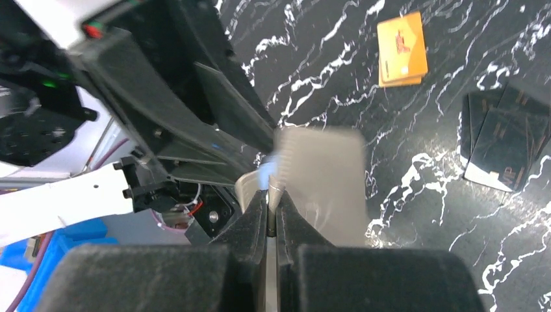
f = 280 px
Prompt: What's the distance to the spot at pixel (415, 85) from the camera position?
Response: About 37.6 cm

Prompt: What's the distance to the spot at pixel (453, 195) from the camera position?
Response: About 34.3 cm

Prompt: What's the distance to the spot at pixel (428, 30) from the camera position?
Response: About 37.5 cm

Prompt: What's the distance to the spot at pixel (171, 107) from the camera position?
Response: About 14.7 cm

